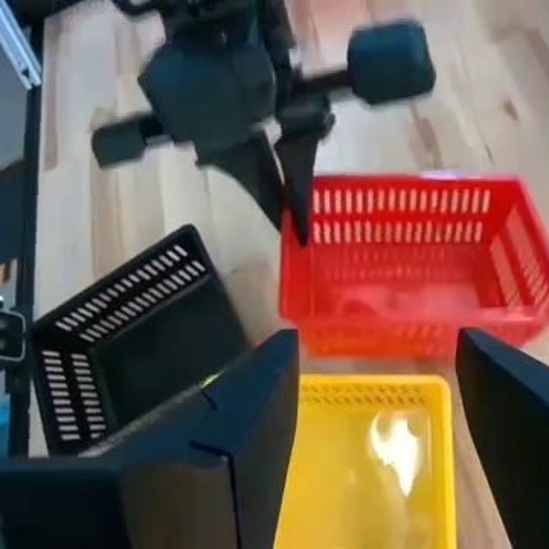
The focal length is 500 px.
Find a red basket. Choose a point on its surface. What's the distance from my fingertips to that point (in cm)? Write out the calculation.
Where the fingertips would meet: pixel (391, 359), depth ≈ 10.9 cm
Red basket: pixel (423, 267), depth ≈ 35.3 cm
Forward = object depth - fingertip depth = 35.3 - 10.9 = 24.4 cm
Right of the fingertips ≈ 4.6 cm
Down from the fingertips ≈ -2.3 cm
Straight-line distance = √(forward² + right² + down²) = √(24.4² + 4.6² + (-2.3)²) = 24.9 cm
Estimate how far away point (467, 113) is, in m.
0.403
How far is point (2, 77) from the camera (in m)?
0.666
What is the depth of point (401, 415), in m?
0.330
